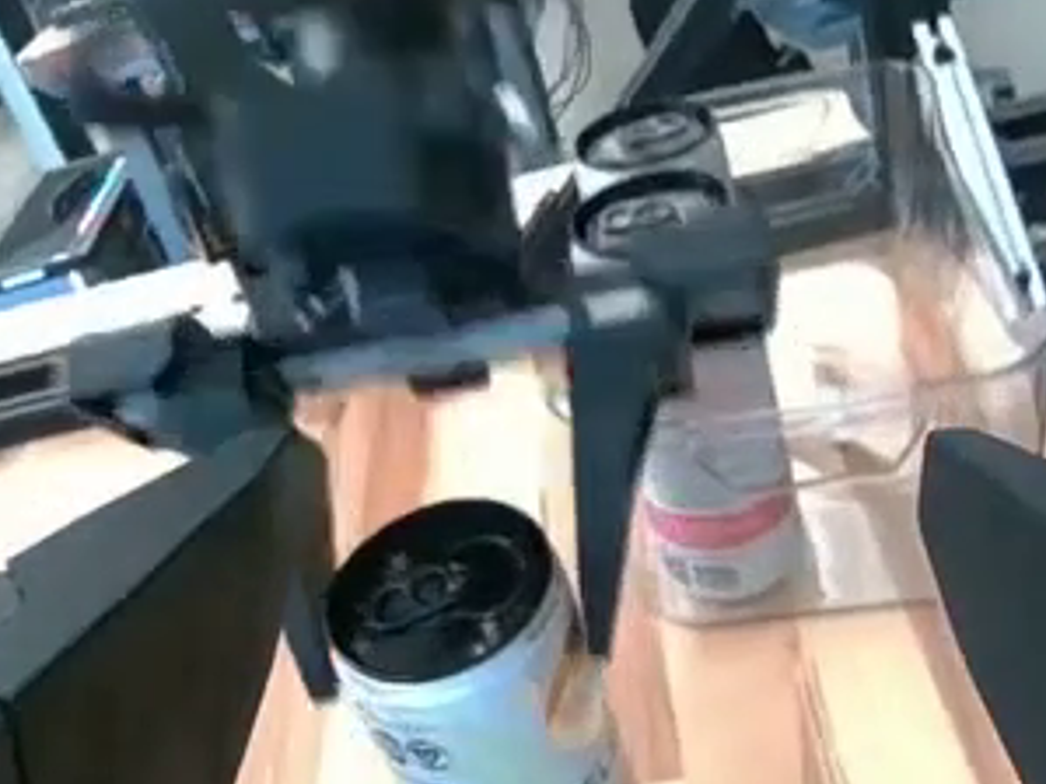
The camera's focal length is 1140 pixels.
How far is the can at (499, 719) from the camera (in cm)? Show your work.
Physical size ~ 5.1 cm
Endpoints: (389, 760), (599, 682)
Apparent size = sqrt((599 - 389)**2 + (760 - 682)**2) = 224 px
Depth = focal length * physical size / apparent size = 1140 * 5.1 / 224 = 26.0 cm
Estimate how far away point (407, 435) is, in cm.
58.1
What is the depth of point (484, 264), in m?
0.27
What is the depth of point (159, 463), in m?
0.62
